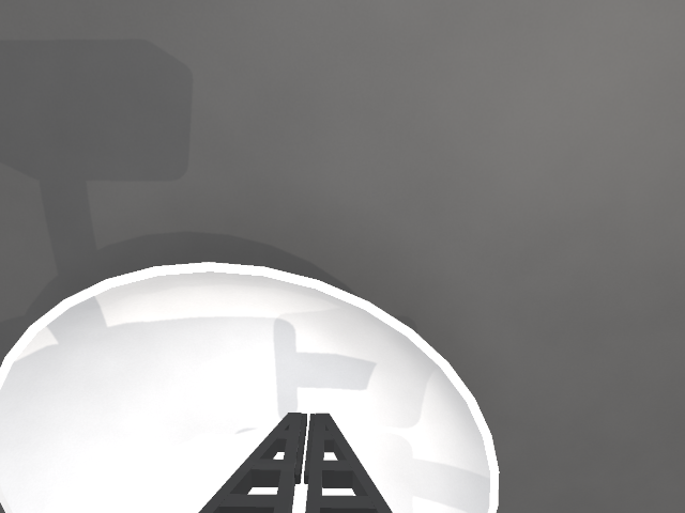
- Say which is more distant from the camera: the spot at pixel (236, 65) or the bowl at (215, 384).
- The bowl at (215, 384)
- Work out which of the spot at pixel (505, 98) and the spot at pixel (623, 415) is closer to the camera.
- The spot at pixel (505, 98)
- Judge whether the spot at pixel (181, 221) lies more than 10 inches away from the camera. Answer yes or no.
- No
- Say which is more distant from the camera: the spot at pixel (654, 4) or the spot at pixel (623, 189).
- The spot at pixel (623, 189)
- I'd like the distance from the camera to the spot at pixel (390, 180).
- 6.2 inches
